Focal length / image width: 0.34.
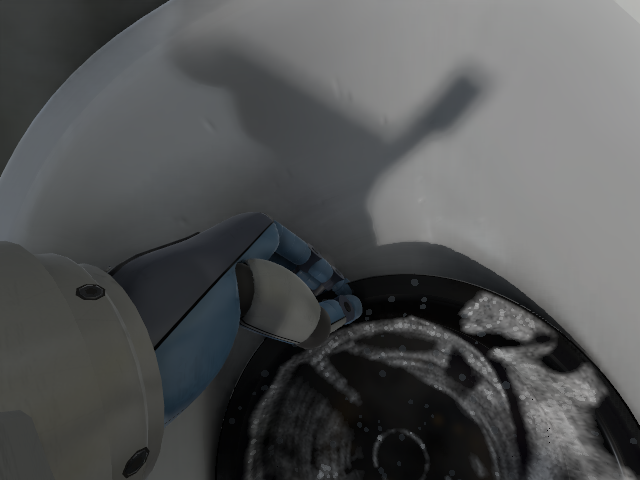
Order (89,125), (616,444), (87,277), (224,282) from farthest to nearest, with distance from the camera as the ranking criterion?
1. (616,444)
2. (89,125)
3. (224,282)
4. (87,277)

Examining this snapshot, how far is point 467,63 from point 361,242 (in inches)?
4.92

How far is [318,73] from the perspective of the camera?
4.73 inches

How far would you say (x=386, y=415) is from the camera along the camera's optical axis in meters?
0.154

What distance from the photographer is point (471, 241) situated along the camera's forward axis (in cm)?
16.8

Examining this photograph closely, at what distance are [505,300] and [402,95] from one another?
13.2cm

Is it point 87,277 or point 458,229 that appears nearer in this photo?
point 87,277

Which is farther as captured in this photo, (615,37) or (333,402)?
(333,402)

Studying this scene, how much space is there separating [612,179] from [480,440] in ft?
0.510

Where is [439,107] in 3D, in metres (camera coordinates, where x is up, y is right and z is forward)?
(0.076, 0.068, 0.137)

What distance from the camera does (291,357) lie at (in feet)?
0.516

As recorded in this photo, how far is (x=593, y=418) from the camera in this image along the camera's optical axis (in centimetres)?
12.8

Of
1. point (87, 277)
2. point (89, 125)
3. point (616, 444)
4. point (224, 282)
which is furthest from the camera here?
point (616, 444)

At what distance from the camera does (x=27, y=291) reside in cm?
3.5

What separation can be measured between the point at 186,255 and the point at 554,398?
206 mm

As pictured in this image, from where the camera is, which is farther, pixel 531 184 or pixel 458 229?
pixel 458 229

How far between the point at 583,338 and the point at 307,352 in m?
0.157

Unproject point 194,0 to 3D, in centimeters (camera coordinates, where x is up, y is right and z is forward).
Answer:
(9.7, -5.1, 9.7)

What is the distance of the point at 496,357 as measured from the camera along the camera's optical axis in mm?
151

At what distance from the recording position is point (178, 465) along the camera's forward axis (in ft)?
0.453

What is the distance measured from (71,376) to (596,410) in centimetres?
21.5

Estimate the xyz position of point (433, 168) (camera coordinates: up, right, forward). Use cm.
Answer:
(4.9, 7.8, 16.5)

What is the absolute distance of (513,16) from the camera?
91 millimetres
